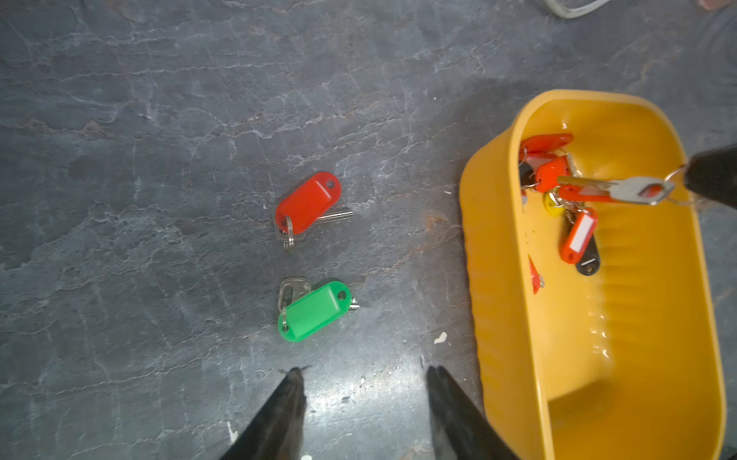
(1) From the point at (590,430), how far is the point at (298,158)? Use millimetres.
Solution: About 308 mm
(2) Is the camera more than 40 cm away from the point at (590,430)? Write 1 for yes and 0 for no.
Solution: 0
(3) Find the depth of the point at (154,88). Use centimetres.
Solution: About 15.3 cm
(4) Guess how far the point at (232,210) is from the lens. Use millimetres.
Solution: About 160 mm
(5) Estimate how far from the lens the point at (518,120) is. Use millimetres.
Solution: About 144 mm
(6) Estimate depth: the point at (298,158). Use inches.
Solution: About 6.8 in
